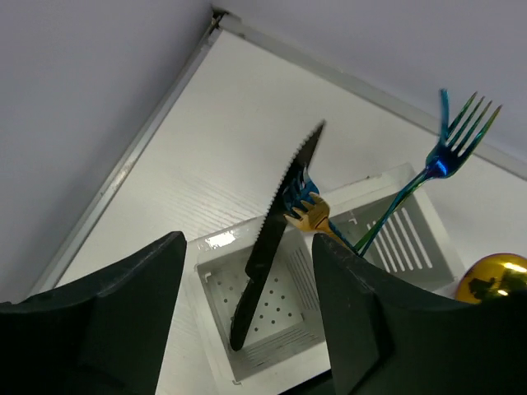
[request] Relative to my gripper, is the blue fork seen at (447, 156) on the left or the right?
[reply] right
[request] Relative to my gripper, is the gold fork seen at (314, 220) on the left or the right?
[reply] right
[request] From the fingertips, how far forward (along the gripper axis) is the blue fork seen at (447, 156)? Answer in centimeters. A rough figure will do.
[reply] 8
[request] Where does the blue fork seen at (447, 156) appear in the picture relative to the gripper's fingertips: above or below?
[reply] above
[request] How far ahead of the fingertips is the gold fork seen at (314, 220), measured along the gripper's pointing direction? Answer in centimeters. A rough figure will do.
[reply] 3
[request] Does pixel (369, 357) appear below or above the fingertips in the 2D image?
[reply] below
